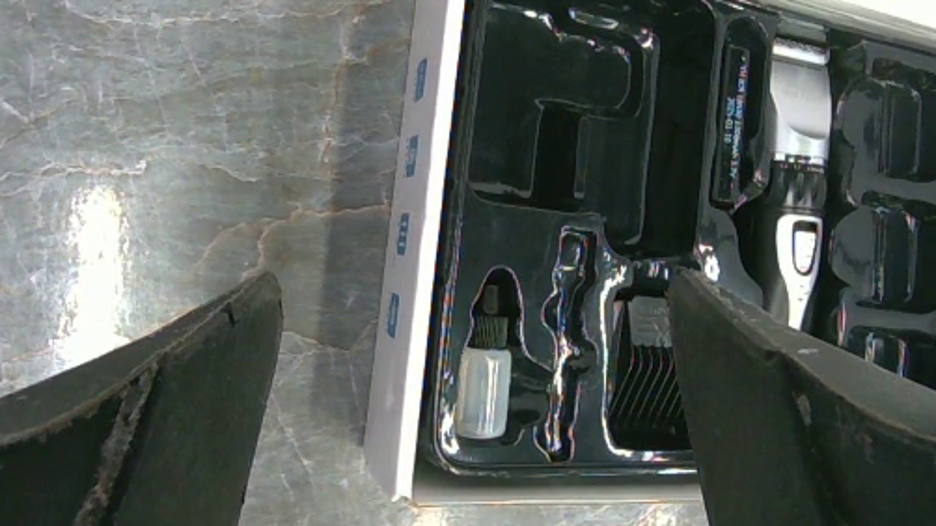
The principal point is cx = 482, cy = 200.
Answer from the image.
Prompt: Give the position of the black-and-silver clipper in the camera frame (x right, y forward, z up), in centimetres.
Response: (13.1, 31.0, -1.0)

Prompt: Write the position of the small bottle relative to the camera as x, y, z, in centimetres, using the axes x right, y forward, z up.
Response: (0.1, 25.8, -5.8)

